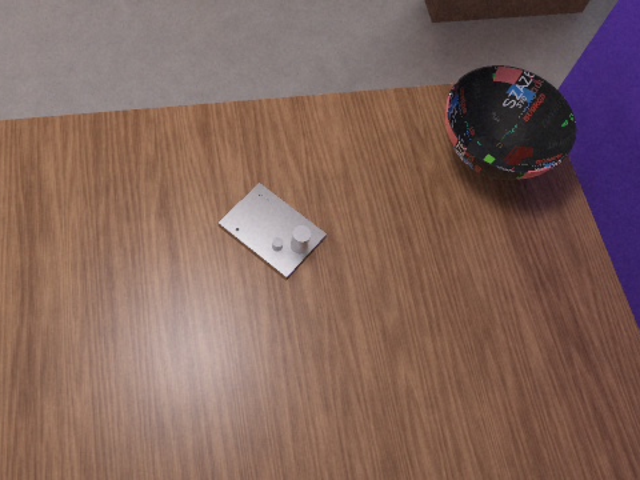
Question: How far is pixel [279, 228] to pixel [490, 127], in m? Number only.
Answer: 0.35

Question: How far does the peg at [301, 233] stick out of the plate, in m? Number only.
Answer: 0.03

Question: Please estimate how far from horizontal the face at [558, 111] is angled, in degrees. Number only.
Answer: 74

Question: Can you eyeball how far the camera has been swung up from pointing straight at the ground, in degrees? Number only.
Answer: 28

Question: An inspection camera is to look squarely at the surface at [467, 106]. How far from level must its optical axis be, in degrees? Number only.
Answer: 34

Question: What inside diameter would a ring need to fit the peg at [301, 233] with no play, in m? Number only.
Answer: 0.02

